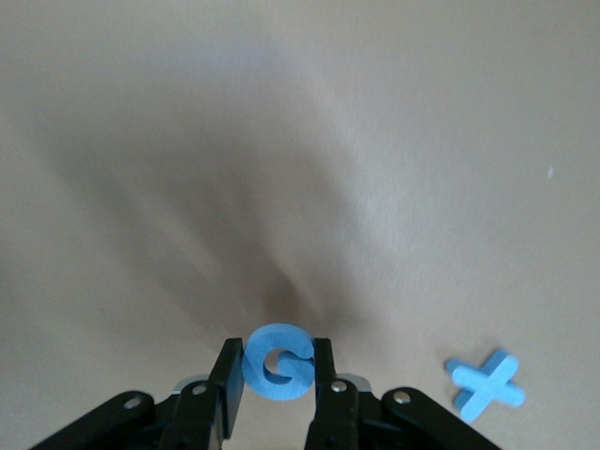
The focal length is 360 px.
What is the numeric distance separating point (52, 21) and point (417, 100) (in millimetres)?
154

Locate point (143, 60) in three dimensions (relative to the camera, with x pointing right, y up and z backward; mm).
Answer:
(-66, 69, -149)

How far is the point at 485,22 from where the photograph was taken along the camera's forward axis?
0.494 feet

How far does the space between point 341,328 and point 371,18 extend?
0.444ft

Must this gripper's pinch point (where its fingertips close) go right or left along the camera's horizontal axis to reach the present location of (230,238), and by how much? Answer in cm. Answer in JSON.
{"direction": "left", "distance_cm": 2.1}

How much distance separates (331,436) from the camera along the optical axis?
0.286ft

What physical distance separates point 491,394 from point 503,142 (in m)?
0.116

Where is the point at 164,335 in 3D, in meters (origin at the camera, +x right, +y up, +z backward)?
(-0.063, -0.050, -0.166)

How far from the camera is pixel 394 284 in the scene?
16.5 centimetres

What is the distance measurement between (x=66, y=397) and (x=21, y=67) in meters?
0.148

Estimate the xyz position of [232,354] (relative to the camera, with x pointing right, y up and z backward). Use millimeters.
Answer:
(-28, -51, -144)

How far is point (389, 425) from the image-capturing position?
0.343 feet

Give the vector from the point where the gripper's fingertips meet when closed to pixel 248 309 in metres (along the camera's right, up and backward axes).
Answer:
(-0.013, 0.022, -0.002)

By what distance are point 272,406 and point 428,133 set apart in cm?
14.5

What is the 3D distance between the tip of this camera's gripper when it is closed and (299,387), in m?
0.017

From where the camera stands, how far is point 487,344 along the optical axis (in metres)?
0.171

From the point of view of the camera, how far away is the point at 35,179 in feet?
0.508

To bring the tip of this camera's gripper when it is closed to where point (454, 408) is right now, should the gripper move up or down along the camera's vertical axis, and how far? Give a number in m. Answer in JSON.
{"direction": "down", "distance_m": 0.029}

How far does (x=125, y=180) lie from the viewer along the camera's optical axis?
15.6cm

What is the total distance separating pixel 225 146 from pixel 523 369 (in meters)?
0.174

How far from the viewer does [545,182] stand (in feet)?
0.527

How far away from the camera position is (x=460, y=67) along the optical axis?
153mm
